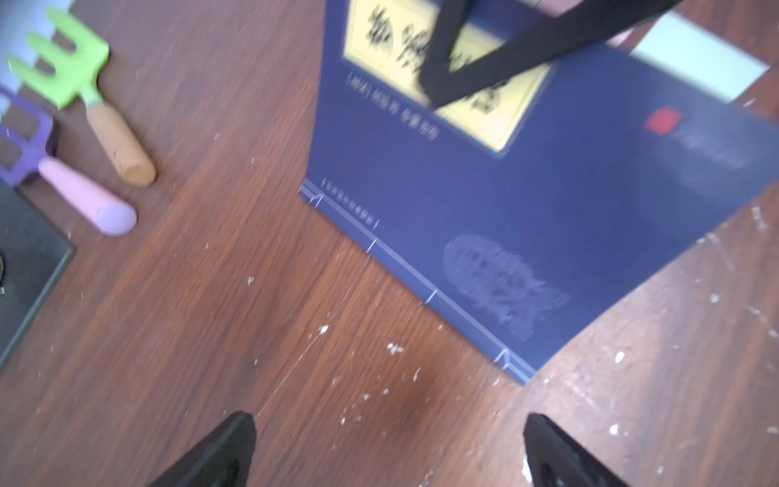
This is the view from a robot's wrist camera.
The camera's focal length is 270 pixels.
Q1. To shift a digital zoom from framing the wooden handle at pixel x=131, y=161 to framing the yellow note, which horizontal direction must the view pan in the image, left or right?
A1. Right

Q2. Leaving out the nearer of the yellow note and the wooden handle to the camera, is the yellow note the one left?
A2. No

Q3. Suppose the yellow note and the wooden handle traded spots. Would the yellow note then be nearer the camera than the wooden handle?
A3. No

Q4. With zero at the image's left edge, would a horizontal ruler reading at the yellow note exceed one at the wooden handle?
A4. Yes

